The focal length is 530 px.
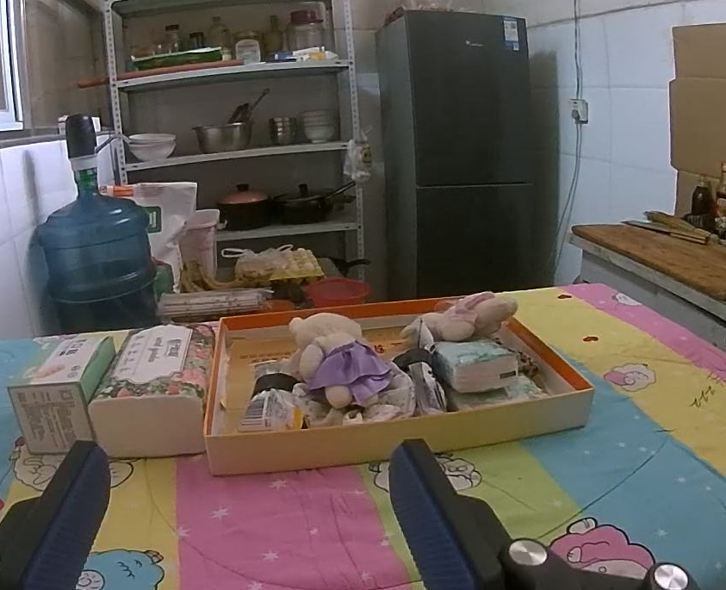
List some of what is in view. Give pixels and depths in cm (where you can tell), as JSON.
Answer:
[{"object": "green-white box", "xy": [56, 388], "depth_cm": 33.7}, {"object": "floral tissue pack", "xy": [152, 394], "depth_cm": 34.7}, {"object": "pink plush toy", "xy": [466, 314], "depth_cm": 44.6}, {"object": "purple dress", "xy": [333, 363], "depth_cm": 39.5}, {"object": "orange tray", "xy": [396, 437]}, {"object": "water jug", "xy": [96, 256]}]

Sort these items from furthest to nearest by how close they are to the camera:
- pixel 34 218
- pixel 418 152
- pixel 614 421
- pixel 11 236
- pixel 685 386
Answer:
pixel 418 152
pixel 34 218
pixel 11 236
pixel 685 386
pixel 614 421

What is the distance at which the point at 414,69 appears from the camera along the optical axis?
196.0cm

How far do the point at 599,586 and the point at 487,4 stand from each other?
115.43 inches

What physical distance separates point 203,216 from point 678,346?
57.52 inches

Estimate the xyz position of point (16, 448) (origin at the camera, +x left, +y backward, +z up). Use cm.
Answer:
(28.1, -35.5, -12.9)

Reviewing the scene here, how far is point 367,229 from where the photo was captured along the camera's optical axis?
2.463m

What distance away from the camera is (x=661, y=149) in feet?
5.350

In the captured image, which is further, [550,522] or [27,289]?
[27,289]

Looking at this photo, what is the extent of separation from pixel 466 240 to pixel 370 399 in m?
1.926

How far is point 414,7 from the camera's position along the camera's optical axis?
2.184m

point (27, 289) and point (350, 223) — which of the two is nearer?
point (27, 289)

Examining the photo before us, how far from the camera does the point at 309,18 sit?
7.266 ft

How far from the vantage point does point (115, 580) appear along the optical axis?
24.7 cm

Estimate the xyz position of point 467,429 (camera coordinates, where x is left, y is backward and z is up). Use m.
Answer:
(-0.078, -0.371, -0.096)

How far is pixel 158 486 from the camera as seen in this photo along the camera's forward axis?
33.3 centimetres

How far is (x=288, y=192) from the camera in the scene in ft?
7.941

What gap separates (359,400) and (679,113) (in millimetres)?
1712
